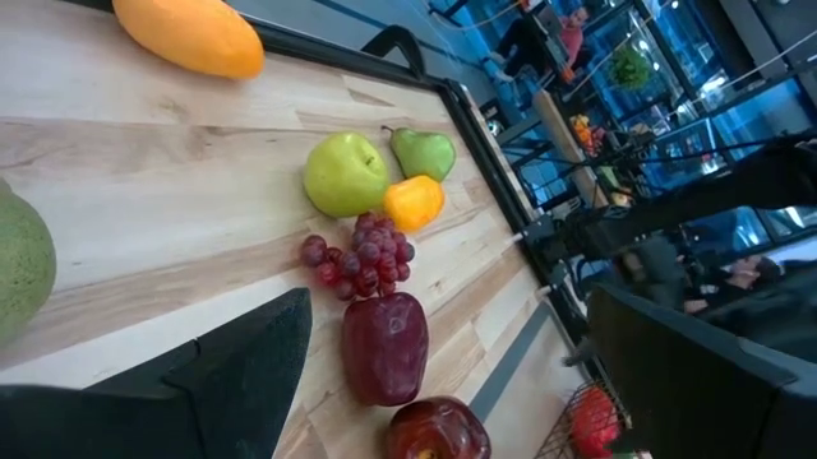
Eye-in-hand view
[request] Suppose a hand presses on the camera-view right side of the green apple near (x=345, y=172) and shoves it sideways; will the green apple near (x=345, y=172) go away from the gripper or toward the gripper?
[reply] Away from the gripper.
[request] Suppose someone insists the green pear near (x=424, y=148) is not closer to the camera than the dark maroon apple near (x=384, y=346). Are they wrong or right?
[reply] Right.
